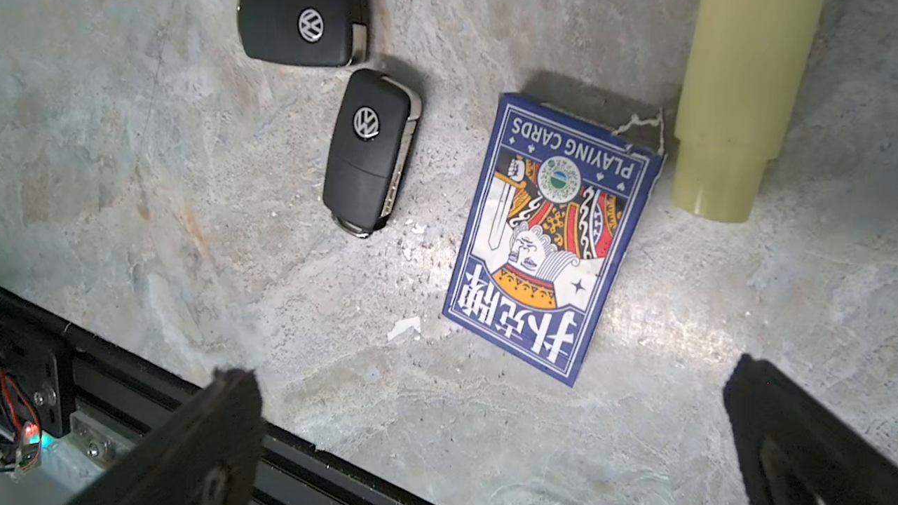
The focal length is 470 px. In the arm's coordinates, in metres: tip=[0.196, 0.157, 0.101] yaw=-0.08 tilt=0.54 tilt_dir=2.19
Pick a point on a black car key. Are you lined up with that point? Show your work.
Black car key: at (381, 106)
Where the gripper would land: (576, 321)
Offset right in the image ≈ -0.084 m
Offset up in the image ≈ 0.075 m
Image right, in the arm's axes = (cos(yaw), sin(yaw)) = (cos(-0.08), sin(-0.08)) = (0.997, -0.080)
Image up, in the arm's axes = (-sin(yaw), cos(yaw)) = (0.080, 0.997)
Move = offset right * image right + offset up * image up = -0.084 * (0.997, -0.080) + 0.075 * (0.080, 0.997) = (-0.078, 0.081) m
Goal = tip + move = (0.196, 0.157) + (-0.078, 0.081) = (0.118, 0.238) m
Distance to move = sqrt((-0.078)^2 + 0.081^2) = 0.112 m
Lined up (within 0.02 m)? 0.112 >= 0.02, so no
